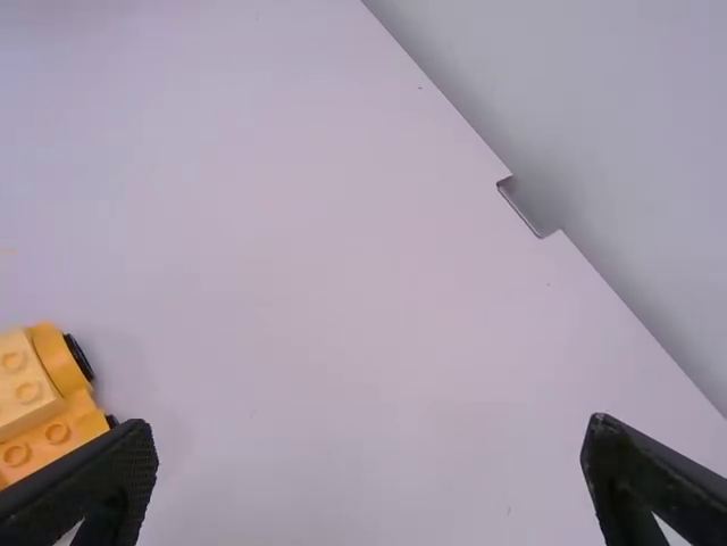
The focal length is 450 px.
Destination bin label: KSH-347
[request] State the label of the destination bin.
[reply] KSH-347
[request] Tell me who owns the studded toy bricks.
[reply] I can't tell who owns them from the photo.
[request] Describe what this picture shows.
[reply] A pale, mostly empty tabletop with a notch in its edge is seen from above, with yellow and orange studded toy bricks at the left and two black gripper fingers at the bottom.
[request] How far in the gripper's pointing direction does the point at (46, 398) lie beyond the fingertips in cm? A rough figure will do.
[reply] ~8 cm
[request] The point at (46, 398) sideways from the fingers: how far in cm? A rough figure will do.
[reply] left: 14 cm
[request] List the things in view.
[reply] Yellow and orange studded toy bricks with black parts, a pale tabletop with a notched edge, a grey surface beyond it, and two black gripper fingers.
